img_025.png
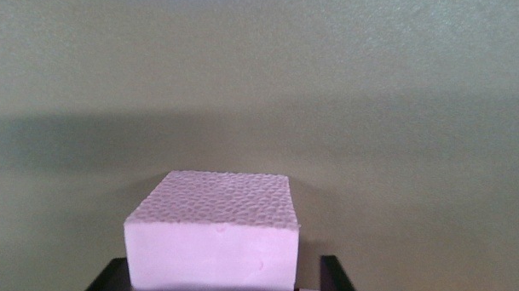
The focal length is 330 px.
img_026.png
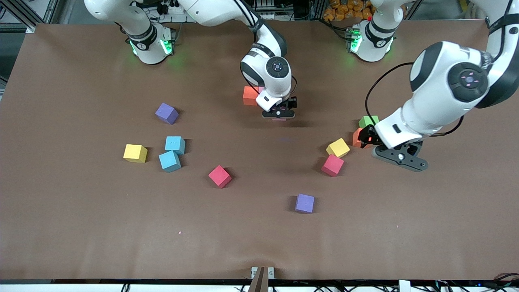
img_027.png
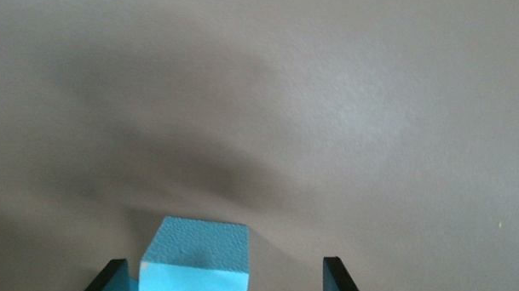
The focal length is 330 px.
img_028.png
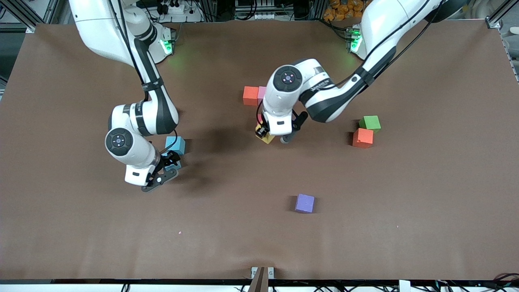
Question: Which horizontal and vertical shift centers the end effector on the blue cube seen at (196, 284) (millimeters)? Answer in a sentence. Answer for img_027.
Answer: Centering the claw on the blue cube seen at (196, 284) means moving it 18 millimeters left and 21 millimeters down.

